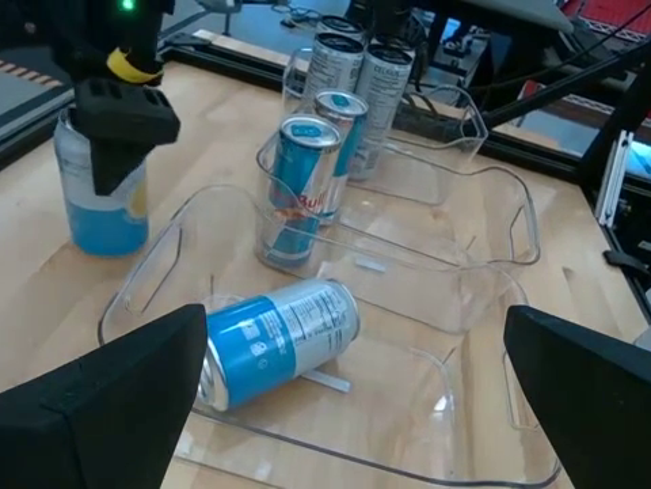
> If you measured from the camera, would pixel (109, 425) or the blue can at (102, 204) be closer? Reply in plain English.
Pixel (109, 425) is nearer the lens.
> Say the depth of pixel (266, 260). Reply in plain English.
Its depth is about 43.5 centimeters.
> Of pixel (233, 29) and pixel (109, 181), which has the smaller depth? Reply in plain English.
Going with pixel (109, 181).
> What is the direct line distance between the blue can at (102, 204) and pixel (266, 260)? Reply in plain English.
About 15.5 centimeters, straight-line.
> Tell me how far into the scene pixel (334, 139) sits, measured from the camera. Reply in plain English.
That's 36.4 centimeters.
